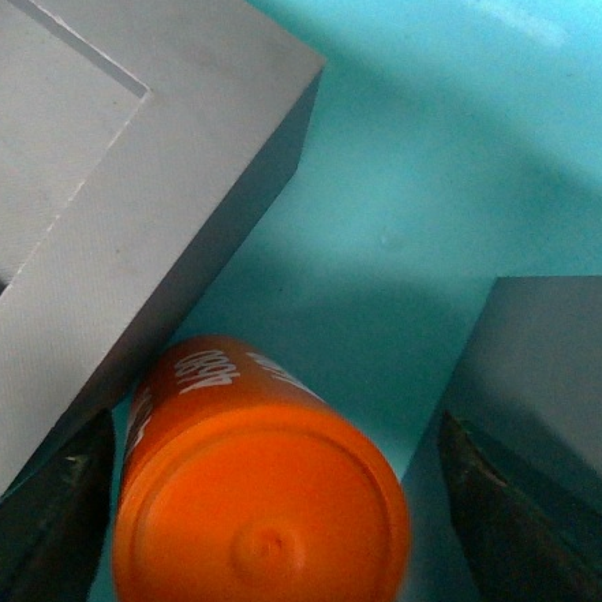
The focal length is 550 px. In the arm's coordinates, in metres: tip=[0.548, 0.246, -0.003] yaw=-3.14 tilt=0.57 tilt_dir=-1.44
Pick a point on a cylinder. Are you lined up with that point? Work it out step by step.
Cylinder: pixel (255, 492)
Spot straight below the gripper: (264, 423)
Offset right in the picture ≈ -0.001 m
Offset up in the picture ≈ -0.004 m
Picture right, in the arm's axes = (cos(yaw), sin(yaw)) = (cos(-3.14), sin(-3.14)) = (-1.000, -0.002)
Picture up, in the arm's axes = (-sin(yaw), cos(yaw)) = (0.002, -1.000)
Move = offset right × picture right + offset up × picture up = -0.001 × (-1.000, -0.002) + (-0.004) × (0.002, -1.000) = (0.001, 0.004) m
Goal = tip + move = (0.548, 0.246) + (0.001, 0.004) = (0.549, 0.250) m
Length of the move = √(0.001² + 0.004²) = 0.004 m
Lined up (within 0.02 m)? 0.004 < 0.02, so yes
